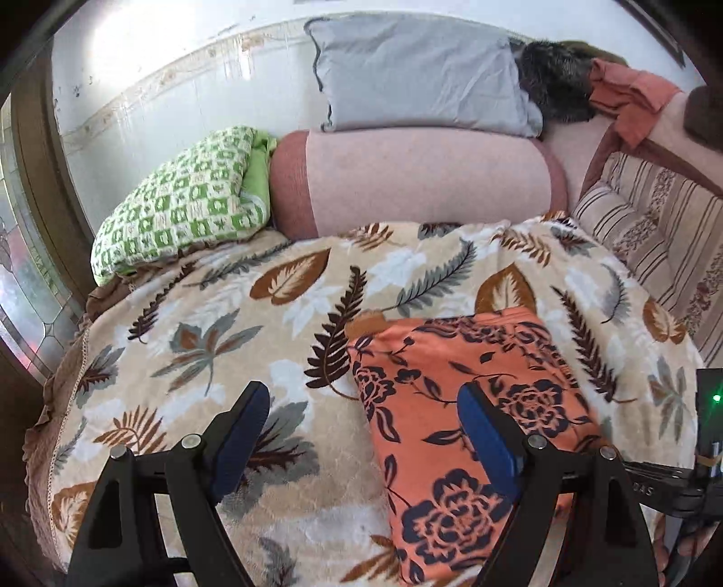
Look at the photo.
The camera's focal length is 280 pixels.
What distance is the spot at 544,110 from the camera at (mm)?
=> Approx. 558 mm.
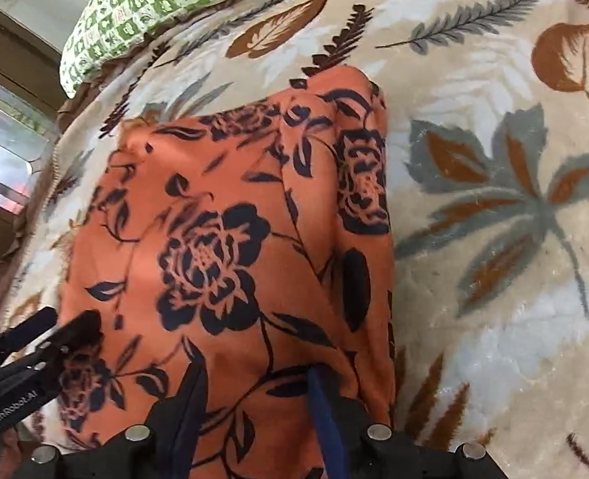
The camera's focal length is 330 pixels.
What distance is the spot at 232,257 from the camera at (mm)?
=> Approx. 146 mm.
